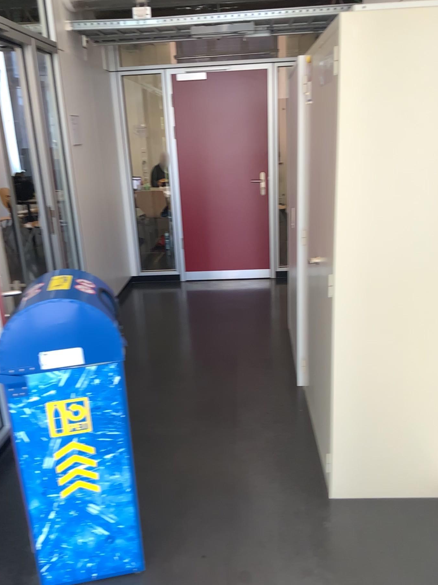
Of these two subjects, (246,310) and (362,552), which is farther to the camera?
(246,310)

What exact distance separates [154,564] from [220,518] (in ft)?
1.09

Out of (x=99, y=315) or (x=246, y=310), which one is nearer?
(x=99, y=315)

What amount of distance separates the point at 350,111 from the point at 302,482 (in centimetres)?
159

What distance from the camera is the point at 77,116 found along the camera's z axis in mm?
4009

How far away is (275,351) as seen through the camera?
12.2ft

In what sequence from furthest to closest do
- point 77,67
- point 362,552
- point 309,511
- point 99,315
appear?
point 77,67, point 309,511, point 362,552, point 99,315

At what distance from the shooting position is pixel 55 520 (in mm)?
1775

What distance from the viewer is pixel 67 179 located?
3.79 m

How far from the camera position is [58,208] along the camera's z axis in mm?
3646

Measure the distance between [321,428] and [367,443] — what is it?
23 cm

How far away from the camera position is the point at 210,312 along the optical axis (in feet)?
14.9

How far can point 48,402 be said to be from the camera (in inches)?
65.0

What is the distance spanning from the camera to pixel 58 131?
3.63 meters

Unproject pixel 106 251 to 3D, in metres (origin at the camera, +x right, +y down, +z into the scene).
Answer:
(-1.07, -0.38, 4.87)

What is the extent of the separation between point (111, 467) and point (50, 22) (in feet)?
9.84

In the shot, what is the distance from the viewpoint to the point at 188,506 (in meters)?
2.22

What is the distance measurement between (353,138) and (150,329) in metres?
2.76

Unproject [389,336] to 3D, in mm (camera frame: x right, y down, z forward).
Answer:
(670, 174, 2021)

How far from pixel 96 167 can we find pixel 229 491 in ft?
10.8

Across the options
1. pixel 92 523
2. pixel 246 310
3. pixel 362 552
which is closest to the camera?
pixel 92 523

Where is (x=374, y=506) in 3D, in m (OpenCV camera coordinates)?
(0.66, 0.91, 2.19)

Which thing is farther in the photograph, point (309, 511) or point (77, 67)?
point (77, 67)
